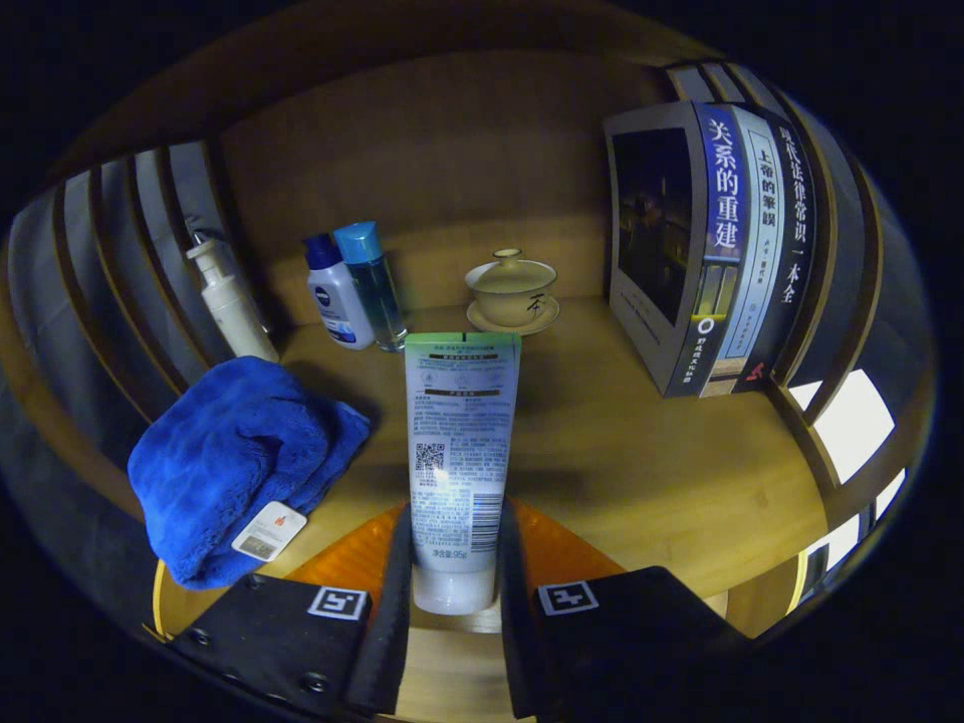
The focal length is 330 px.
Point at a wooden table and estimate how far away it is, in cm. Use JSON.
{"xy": [658, 462], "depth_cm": 17.8}
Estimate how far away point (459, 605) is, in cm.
10.7
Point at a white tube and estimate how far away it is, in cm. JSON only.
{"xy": [459, 453], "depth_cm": 11.2}
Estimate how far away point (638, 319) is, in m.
0.26
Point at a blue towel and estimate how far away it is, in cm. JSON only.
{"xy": [231, 468], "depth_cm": 13.9}
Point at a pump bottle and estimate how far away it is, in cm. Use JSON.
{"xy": [228, 300], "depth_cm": 27.8}
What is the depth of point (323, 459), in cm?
18.0
